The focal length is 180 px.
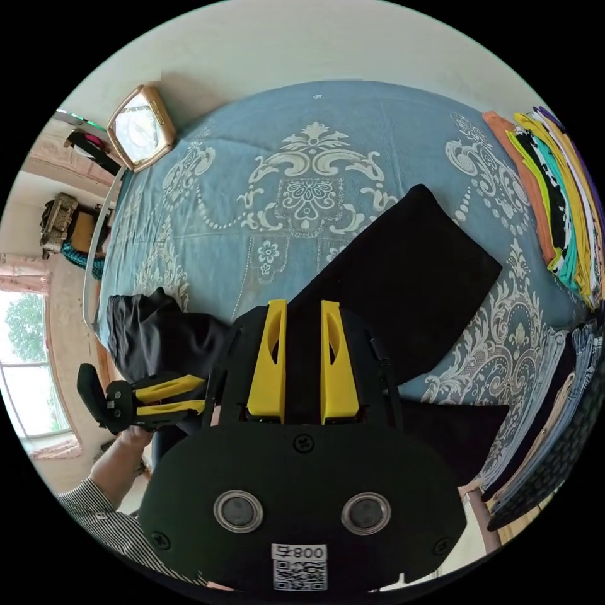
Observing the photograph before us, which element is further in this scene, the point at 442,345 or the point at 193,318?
the point at 193,318

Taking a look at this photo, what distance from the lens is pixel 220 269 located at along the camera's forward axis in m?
0.257

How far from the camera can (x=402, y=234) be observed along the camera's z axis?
184 mm

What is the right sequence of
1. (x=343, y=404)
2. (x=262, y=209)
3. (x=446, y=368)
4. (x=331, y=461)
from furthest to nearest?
(x=262, y=209) → (x=446, y=368) → (x=343, y=404) → (x=331, y=461)

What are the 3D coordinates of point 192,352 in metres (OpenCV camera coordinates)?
(-0.188, 0.074, 0.254)

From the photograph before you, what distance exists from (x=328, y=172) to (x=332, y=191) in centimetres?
3.7

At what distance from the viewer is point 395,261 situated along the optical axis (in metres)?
0.187

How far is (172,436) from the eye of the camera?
0.913 feet

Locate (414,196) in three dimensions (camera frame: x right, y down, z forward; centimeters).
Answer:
(14.3, -14.5, 17.6)

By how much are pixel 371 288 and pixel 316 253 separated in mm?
81

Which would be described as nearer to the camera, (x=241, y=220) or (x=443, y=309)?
(x=443, y=309)

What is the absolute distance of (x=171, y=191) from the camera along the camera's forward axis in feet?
1.015

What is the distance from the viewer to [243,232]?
0.247 metres

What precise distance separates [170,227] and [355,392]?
17.68 inches

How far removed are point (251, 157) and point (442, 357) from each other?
0.439 m

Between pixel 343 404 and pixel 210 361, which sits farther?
pixel 210 361

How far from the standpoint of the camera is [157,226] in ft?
1.036

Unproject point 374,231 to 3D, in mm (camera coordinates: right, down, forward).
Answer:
(83, -92, 191)

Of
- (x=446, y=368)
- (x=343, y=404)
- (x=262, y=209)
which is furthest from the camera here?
(x=262, y=209)

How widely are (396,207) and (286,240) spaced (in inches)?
5.98

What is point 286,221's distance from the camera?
229 mm

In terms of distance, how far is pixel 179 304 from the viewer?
28.3 centimetres

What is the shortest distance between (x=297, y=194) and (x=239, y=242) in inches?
4.42
